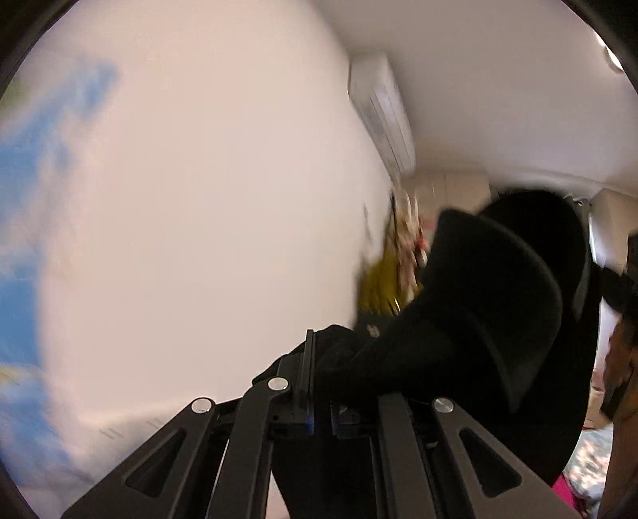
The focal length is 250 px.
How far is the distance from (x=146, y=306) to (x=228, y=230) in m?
0.193

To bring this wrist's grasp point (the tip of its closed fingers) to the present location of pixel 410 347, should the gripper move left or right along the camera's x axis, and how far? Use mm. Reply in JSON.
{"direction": "right", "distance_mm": 33}

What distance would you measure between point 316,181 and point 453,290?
25.81 inches

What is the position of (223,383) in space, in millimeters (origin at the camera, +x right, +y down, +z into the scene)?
(-178, 200, 399)

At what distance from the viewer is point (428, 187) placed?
193.7 cm

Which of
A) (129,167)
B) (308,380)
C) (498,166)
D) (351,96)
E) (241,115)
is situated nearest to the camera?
(308,380)

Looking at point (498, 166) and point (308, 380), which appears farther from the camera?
point (498, 166)

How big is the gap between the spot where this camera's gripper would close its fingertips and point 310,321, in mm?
561

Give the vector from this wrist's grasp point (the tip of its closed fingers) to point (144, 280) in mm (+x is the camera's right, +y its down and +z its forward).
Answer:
(-239, -27, 143)

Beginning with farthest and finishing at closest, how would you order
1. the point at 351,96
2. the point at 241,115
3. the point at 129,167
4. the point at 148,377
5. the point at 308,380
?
the point at 351,96
the point at 241,115
the point at 148,377
the point at 129,167
the point at 308,380

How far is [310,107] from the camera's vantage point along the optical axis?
61.4cm

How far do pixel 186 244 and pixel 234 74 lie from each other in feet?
1.161

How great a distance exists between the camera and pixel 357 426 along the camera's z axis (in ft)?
0.231

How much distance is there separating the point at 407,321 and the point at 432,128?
185.7cm

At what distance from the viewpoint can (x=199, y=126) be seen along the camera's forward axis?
1.031ft

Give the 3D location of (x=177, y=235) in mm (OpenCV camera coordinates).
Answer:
(-211, -58, 317)

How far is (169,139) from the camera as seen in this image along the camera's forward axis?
27.3cm

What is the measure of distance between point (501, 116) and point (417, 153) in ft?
2.712

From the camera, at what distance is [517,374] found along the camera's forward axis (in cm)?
6.5

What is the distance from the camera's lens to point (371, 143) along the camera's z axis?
1163 mm

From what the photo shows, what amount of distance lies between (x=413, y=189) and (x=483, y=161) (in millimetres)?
721

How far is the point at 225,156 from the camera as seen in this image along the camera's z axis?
1.237 feet

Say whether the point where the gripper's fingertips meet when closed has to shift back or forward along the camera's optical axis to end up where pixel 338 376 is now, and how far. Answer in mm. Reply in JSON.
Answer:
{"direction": "back", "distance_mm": 49}

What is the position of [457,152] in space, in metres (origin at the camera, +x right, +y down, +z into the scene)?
(1.122, -0.996, 1.581)

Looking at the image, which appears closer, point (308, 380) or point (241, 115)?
point (308, 380)

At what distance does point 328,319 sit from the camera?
0.791 m

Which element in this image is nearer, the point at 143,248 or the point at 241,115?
the point at 143,248
